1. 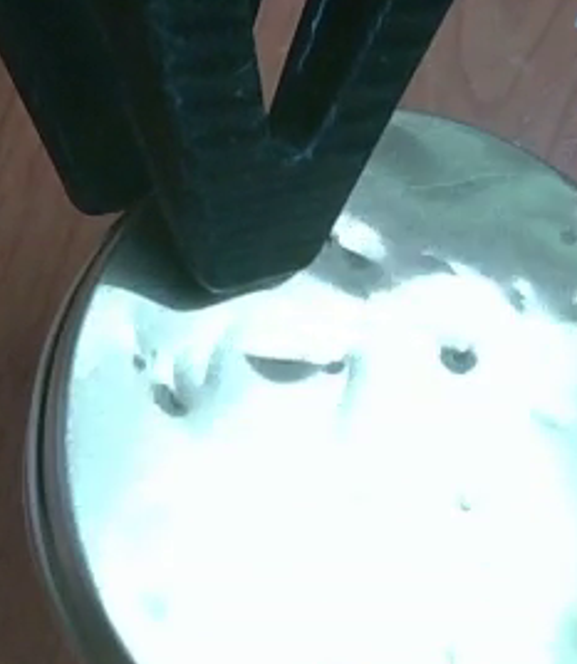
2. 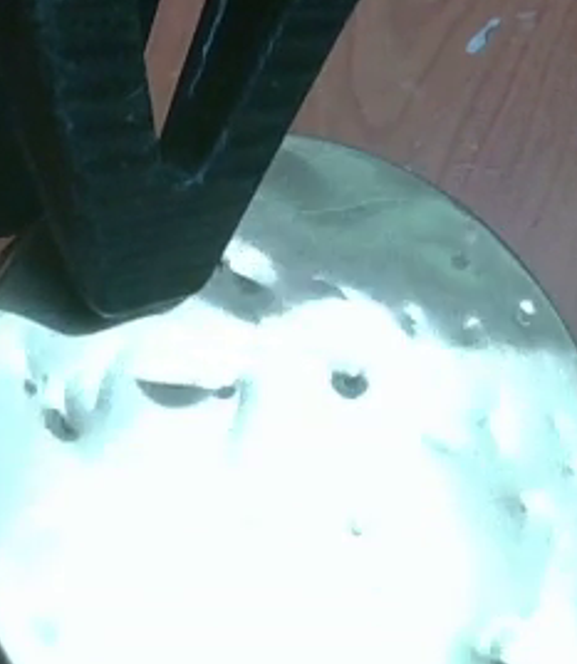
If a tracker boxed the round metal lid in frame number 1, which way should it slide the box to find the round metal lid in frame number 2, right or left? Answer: left
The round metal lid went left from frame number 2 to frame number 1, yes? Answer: no
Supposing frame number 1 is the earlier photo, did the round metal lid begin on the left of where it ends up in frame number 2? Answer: no
